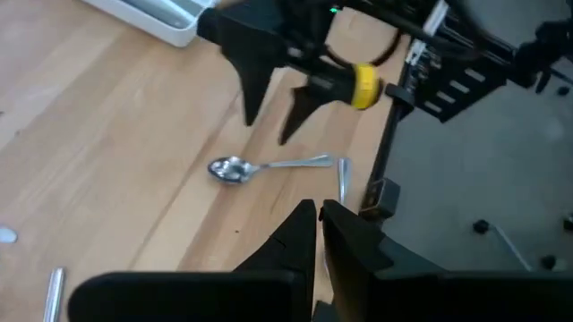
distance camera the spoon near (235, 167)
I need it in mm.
~371 mm

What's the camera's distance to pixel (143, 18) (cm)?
~39.2 cm

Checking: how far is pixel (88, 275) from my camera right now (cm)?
~29.9 cm

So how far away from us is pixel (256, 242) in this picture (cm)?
~35.5 cm

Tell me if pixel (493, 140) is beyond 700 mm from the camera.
yep

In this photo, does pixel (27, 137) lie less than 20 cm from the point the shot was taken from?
nope

